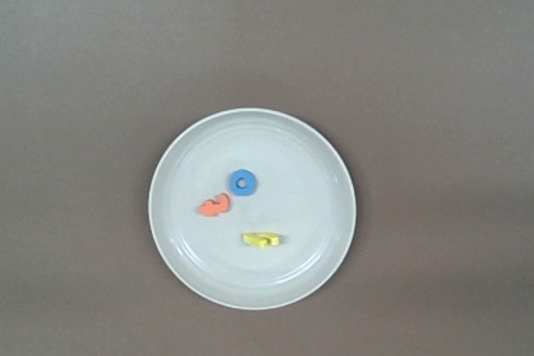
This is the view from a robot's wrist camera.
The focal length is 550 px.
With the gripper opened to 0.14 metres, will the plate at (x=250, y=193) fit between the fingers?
Nope.

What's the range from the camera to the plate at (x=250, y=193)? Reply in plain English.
Relative to the camera, the plate at (x=250, y=193) sits at a depth of 53.4 centimetres.

